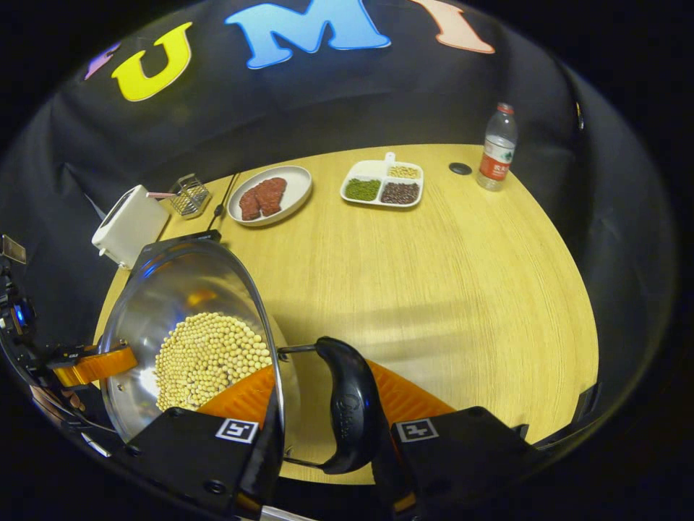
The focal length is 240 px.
camera-to-spot at pixel [387, 389] distance (inches)	3.8
camera-to-spot at pixel [191, 379] distance (inches)	6.5
depth reading for the spot at pixel [491, 320] (inches)	10.2
